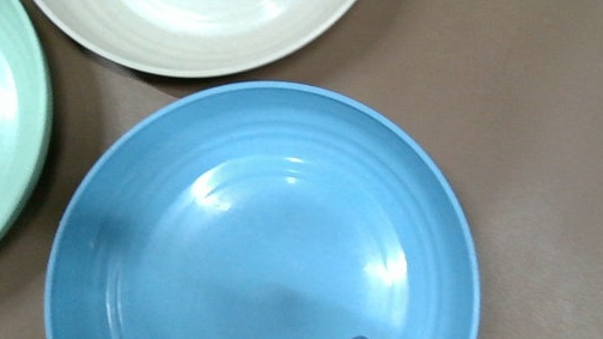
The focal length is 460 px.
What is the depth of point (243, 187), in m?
0.235
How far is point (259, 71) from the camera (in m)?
0.245
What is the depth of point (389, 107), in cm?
24.6
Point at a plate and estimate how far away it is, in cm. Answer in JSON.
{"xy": [266, 217], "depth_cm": 23.5}
